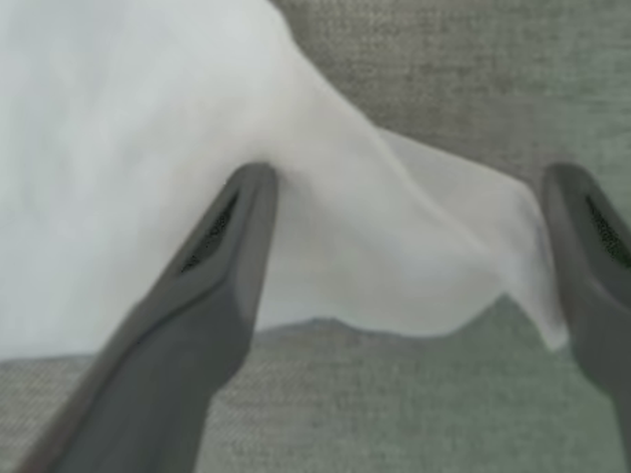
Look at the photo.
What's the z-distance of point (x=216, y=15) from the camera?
Maybe 9.7 cm.
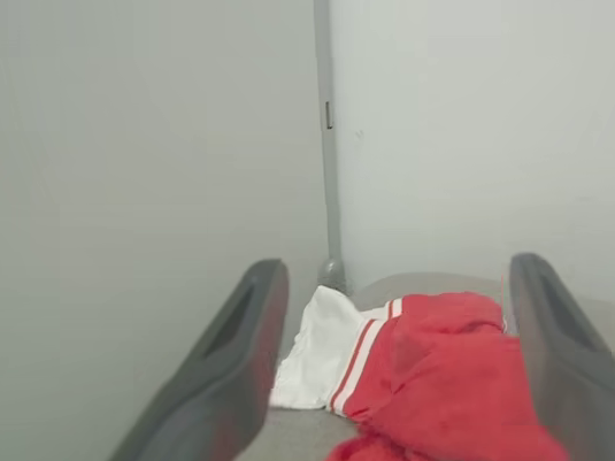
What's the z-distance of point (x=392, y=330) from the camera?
Maybe 38.2 cm.
